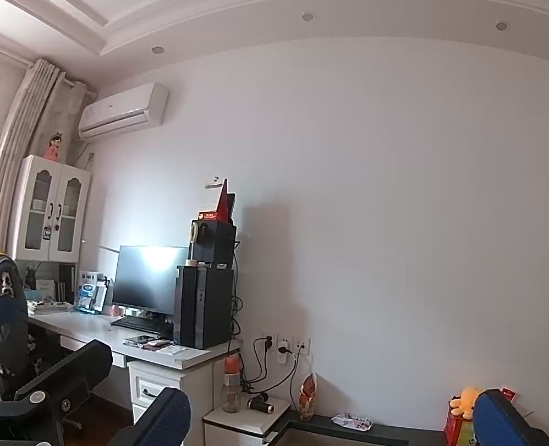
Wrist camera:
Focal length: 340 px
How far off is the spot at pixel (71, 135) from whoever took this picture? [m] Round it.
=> 2.4 m.
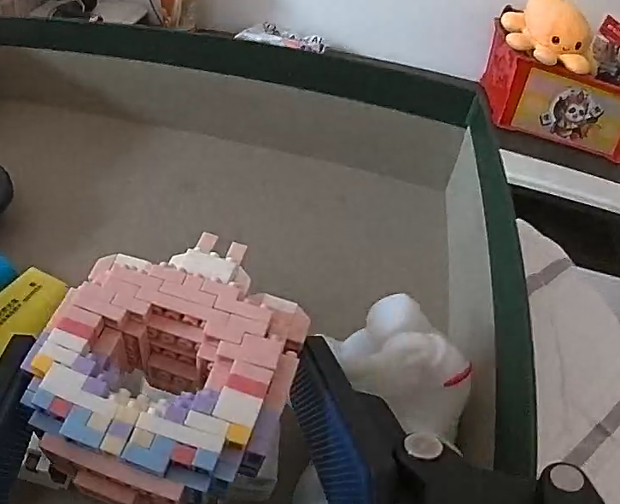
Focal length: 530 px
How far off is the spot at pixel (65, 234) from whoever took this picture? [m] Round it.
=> 0.2 m.
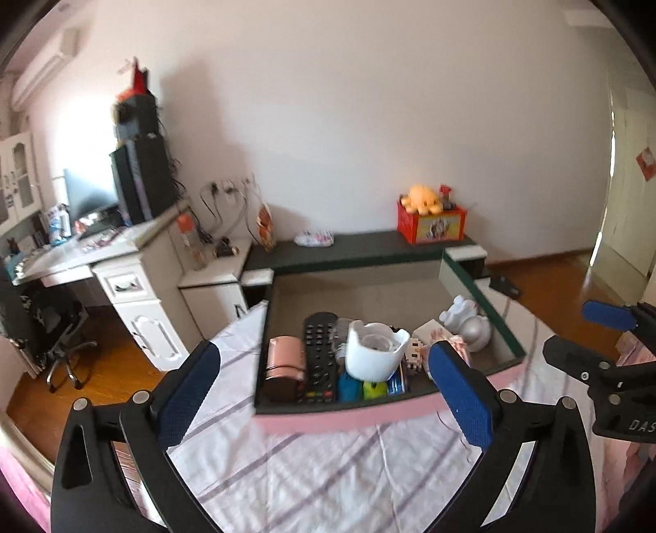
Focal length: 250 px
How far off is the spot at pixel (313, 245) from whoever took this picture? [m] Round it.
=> 1.2 m.
